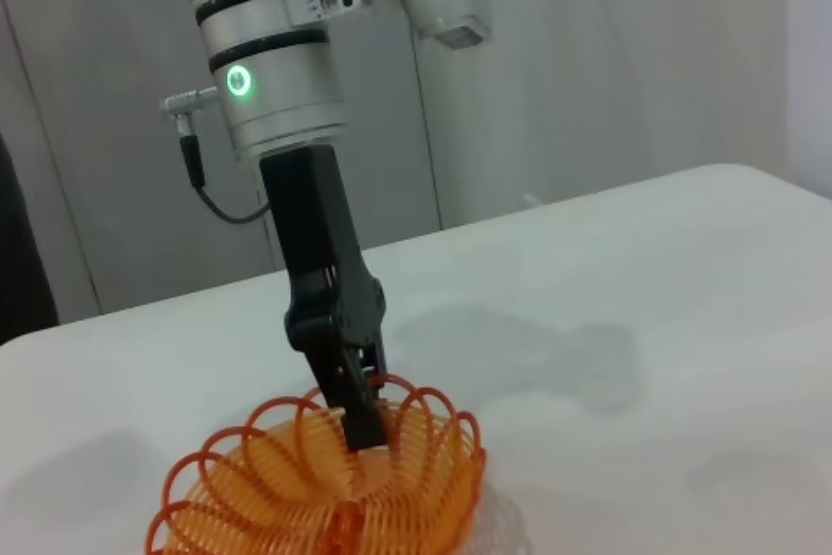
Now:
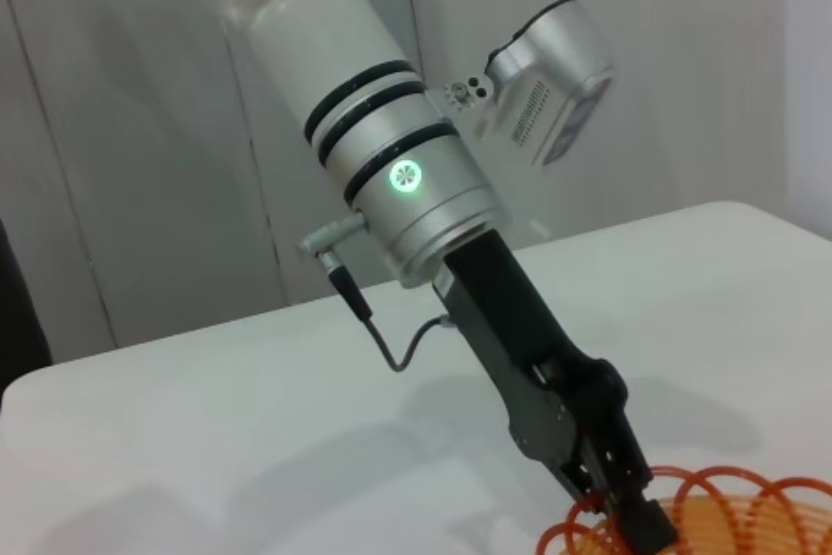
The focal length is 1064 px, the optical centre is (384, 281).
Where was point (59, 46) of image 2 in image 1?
[47, 15]
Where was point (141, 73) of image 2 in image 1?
[131, 42]
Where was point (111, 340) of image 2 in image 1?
[103, 314]
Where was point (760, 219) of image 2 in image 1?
[754, 179]
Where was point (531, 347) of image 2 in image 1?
moved
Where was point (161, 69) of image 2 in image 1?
[151, 39]
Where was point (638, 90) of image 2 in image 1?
[633, 54]
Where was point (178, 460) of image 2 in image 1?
[163, 418]
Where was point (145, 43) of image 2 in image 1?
[134, 12]
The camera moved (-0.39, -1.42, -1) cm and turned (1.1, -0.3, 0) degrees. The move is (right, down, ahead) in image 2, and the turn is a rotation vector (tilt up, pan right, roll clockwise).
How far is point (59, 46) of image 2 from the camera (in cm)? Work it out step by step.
In image 1: (47, 15)
Lens distortion: small
With the camera's turn undone = (47, 15) rotated by (-1.1, 0.3, 0) degrees = (55, 37)
Parallax in y = 37 - 46 = -9 px, too small to triangulate
Estimated depth ~ 182.7 cm
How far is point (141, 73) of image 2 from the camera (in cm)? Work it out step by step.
In image 1: (131, 42)
Lens distortion: small
With the camera's turn undone = (131, 42) rotated by (-1.1, 0.3, 0) degrees = (138, 64)
Parallax in y = 64 - 73 = -9 px, too small to triangulate
Estimated depth ~ 187.7 cm
